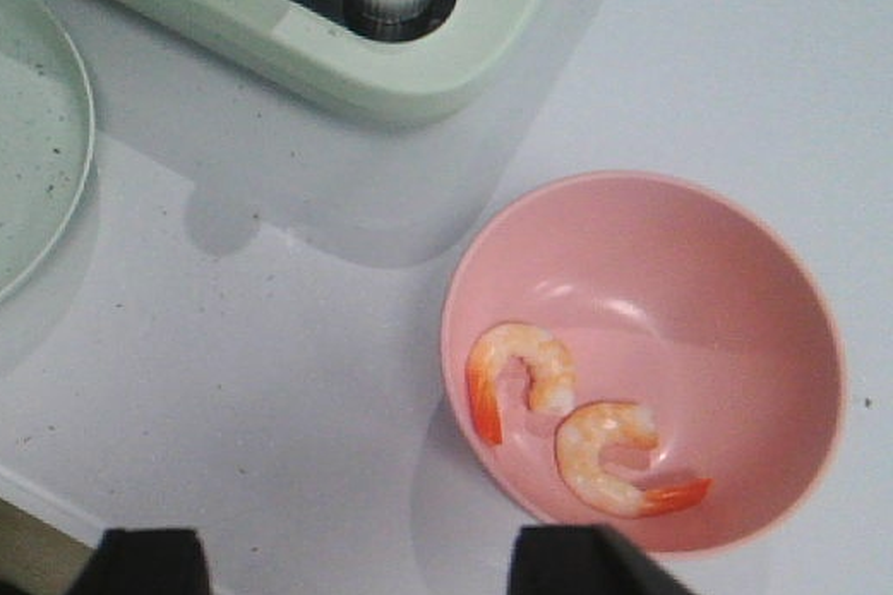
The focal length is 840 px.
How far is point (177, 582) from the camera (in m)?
0.10
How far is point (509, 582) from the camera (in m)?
0.11
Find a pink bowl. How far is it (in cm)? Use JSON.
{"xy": [684, 312], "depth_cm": 32.1}
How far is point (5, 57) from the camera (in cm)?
35.6
